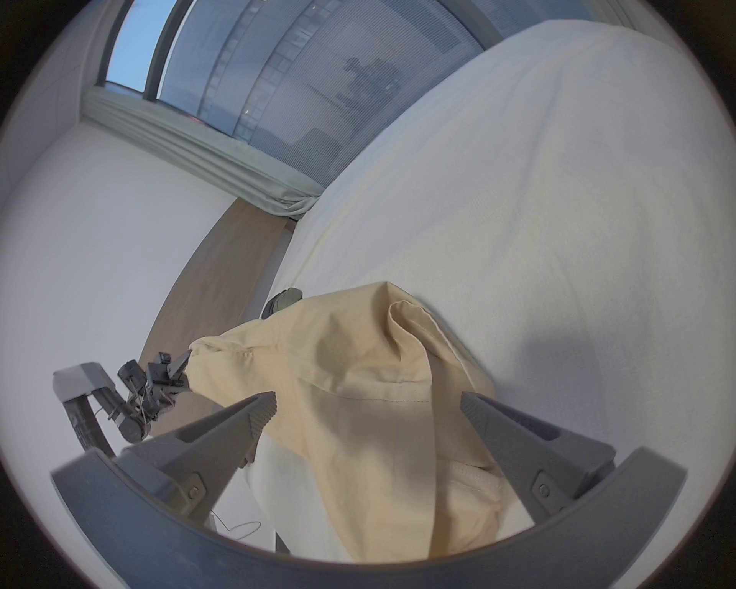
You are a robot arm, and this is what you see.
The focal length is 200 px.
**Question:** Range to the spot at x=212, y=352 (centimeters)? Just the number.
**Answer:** 24.9

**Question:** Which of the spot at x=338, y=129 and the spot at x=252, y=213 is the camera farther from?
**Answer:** spot at x=252, y=213

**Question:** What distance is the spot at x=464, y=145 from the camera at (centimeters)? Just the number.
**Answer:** 24.3

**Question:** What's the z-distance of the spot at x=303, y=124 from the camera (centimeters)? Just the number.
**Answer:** 92.2

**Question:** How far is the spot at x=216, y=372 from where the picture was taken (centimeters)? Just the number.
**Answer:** 23.4

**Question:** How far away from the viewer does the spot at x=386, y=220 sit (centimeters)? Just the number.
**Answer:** 33.1

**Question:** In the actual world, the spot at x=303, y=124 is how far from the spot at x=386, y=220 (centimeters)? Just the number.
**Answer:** 113.8

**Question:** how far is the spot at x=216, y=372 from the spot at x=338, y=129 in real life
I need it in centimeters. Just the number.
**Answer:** 130.2

